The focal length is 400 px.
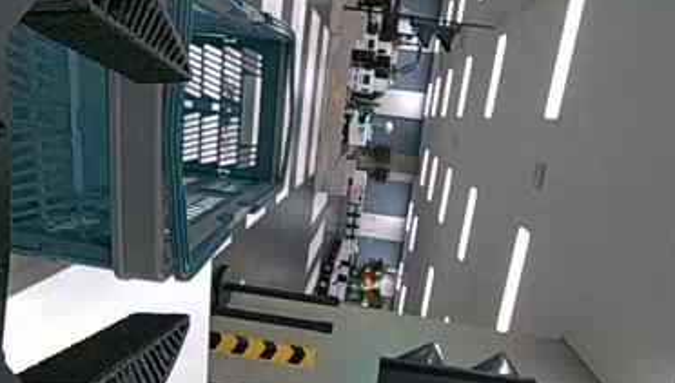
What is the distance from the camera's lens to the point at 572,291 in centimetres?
308.9

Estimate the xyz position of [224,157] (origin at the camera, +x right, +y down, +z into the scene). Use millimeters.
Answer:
(-154, -47, 538)

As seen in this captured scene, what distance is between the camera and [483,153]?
628.4cm

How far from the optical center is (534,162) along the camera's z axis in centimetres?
422.7

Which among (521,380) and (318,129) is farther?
(318,129)

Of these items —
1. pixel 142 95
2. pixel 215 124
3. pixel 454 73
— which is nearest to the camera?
pixel 142 95

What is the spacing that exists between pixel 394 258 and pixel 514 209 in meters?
8.676

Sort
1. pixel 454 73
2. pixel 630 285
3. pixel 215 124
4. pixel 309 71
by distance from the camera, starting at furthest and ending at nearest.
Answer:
pixel 454 73, pixel 309 71, pixel 630 285, pixel 215 124

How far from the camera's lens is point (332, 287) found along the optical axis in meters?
9.506

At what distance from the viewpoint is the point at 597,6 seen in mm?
3378

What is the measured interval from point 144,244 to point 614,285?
3.125 metres

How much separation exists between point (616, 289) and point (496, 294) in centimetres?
227.1

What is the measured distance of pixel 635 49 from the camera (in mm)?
2757

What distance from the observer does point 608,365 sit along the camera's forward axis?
252.2 cm

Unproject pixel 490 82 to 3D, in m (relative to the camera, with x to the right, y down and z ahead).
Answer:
(2.527, -1.796, 6.480)

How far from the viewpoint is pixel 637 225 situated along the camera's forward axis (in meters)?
2.460

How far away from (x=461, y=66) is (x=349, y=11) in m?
3.857

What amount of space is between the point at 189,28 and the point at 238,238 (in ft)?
10.298

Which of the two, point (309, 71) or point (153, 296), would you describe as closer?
point (153, 296)

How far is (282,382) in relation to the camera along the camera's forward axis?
2620 millimetres

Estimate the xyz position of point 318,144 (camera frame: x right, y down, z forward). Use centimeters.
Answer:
(-31.9, -79.2, 665.0)

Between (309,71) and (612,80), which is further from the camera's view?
(309,71)

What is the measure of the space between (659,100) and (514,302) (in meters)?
2.452
